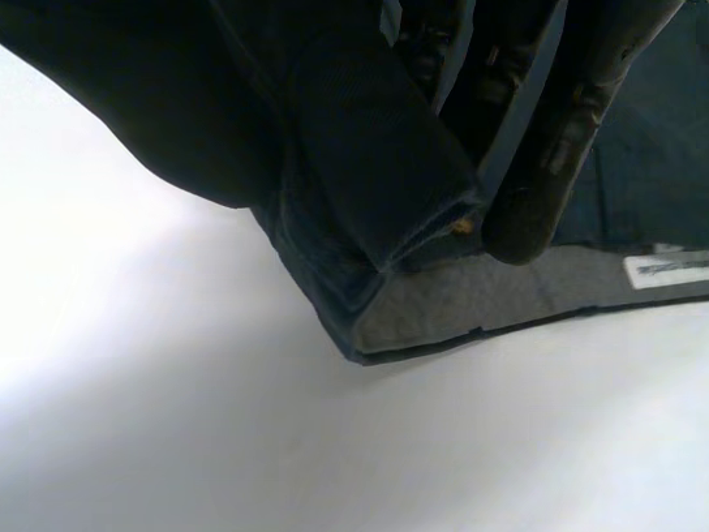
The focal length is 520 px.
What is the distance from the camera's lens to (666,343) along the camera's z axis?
0.288m

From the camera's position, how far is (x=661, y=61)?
35.2 centimetres

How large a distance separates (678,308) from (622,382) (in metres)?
0.058

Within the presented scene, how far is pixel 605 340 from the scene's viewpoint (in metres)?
0.284

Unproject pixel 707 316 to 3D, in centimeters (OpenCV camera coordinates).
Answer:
(20.5, 2.9, 29.6)

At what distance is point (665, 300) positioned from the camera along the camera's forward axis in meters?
0.294

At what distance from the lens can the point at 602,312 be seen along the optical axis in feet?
0.942

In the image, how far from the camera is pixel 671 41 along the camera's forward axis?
35.8 cm

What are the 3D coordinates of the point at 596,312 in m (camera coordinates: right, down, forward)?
(0.136, 0.026, 0.288)

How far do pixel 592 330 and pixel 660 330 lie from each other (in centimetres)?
4.1

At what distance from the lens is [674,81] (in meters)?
0.349

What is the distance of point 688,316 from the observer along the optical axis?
29.3 centimetres
